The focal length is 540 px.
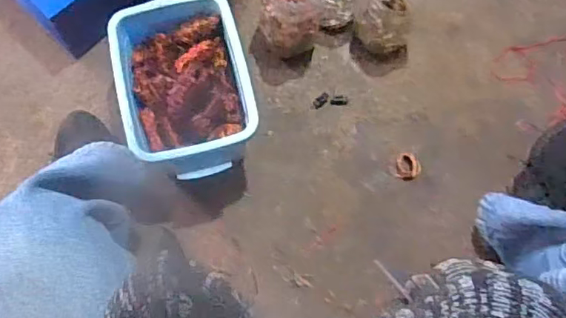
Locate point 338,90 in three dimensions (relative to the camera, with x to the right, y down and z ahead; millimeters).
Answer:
(100, -123, 973)

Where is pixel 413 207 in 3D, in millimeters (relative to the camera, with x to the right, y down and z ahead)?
(221, 83, 934)

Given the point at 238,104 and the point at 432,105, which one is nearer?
the point at 238,104

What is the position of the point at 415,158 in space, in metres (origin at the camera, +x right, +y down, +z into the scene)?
(0.226, -0.002, 0.932)

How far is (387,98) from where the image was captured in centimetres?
100.2

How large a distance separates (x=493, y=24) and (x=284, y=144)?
461 mm

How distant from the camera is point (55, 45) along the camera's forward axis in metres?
0.965

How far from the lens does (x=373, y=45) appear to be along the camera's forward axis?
3.148 ft

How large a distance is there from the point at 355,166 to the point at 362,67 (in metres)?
0.201

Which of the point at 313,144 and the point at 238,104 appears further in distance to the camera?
the point at 313,144

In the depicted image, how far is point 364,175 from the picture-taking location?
92.8 centimetres

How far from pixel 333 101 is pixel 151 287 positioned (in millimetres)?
825

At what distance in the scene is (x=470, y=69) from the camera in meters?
0.998

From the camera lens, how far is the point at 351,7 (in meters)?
0.987

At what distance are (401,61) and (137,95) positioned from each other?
19.02 inches

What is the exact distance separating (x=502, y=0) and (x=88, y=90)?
792mm

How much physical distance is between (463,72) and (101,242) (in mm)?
757

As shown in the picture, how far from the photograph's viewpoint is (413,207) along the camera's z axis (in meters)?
0.934

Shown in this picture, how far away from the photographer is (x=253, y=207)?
0.917m

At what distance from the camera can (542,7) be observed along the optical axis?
3.385 ft
